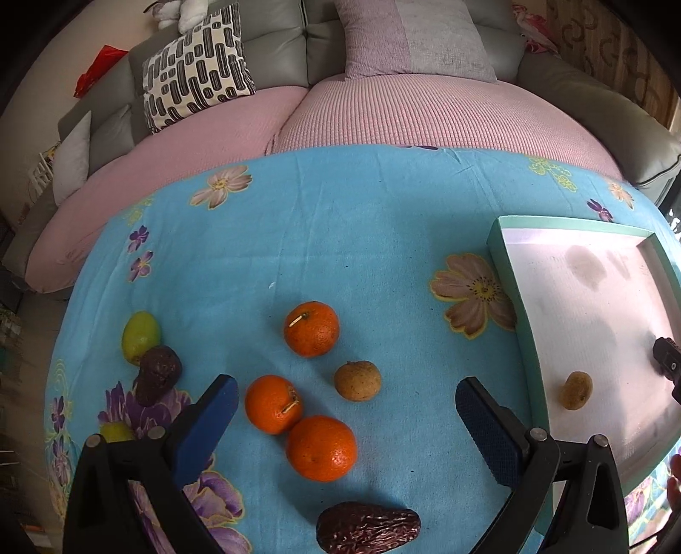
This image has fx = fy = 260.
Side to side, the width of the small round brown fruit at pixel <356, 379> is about 2.7 cm.
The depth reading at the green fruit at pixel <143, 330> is 17.3 cm.
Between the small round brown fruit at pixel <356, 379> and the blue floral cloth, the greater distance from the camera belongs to the blue floral cloth.
